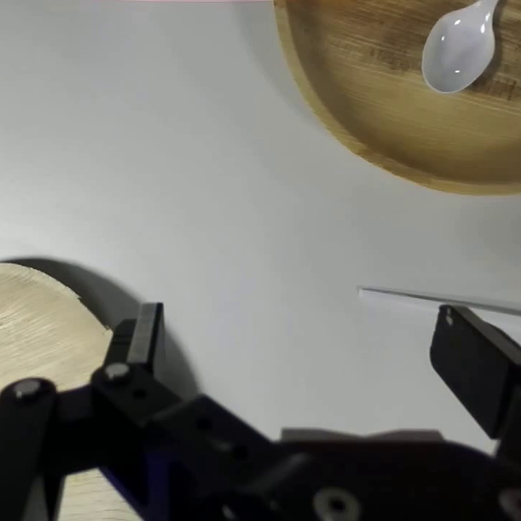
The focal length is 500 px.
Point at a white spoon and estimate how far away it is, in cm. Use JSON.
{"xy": [458, 51], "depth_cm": 27.8}
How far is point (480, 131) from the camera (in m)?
0.290
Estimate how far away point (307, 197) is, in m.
0.316
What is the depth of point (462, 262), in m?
0.300
